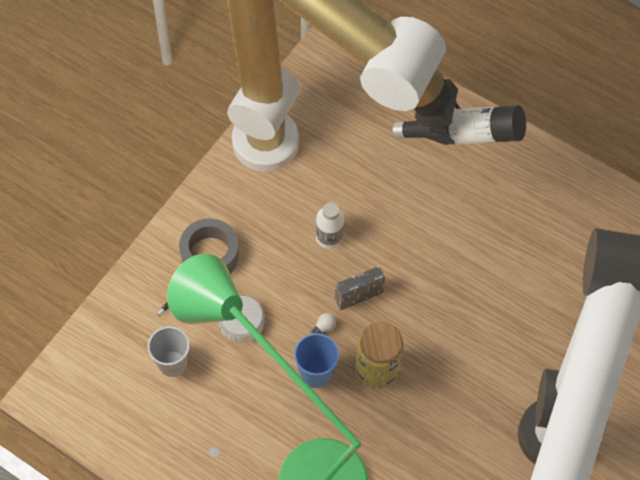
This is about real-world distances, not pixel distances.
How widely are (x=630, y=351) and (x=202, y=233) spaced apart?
829 mm

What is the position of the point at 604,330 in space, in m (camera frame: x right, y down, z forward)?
(0.395, 0.126, 1.757)

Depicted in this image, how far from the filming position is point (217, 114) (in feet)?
11.063

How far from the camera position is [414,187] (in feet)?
8.164

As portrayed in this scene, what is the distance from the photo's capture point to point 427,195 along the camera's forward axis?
97.67 inches

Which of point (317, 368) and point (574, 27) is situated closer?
point (317, 368)

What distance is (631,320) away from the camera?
176.8 cm

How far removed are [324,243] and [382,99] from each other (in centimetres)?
46.3

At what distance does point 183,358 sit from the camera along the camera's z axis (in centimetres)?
222.2

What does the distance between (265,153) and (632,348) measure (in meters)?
0.790

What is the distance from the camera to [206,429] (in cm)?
225.4

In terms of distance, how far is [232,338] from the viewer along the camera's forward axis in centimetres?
231.6

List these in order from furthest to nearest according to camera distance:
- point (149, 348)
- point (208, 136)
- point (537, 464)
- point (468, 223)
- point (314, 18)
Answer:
1. point (208, 136)
2. point (468, 223)
3. point (149, 348)
4. point (314, 18)
5. point (537, 464)

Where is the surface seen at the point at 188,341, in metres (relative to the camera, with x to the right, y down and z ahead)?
(-0.232, 0.179, 2.236)

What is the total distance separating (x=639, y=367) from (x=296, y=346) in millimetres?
638

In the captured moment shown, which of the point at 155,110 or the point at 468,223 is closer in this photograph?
the point at 468,223

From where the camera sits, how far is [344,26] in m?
1.971
